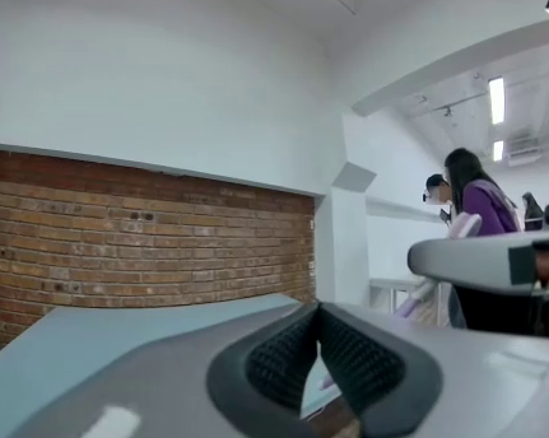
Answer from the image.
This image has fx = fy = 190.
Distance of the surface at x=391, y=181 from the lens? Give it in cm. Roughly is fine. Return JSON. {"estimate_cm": 194}
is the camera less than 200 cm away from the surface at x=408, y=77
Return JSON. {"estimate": true}
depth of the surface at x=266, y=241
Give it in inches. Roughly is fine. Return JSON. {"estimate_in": 47}
